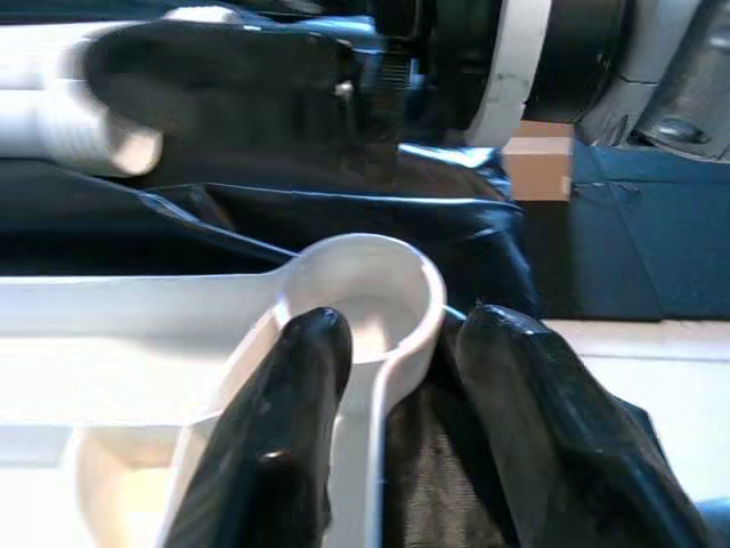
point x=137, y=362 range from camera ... 15.7 cm.
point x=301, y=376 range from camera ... 7.1 cm.
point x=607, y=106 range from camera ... 10.6 cm.
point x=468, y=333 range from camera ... 9.7 cm.
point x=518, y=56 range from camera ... 9.6 cm.
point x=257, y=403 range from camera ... 6.6 cm.
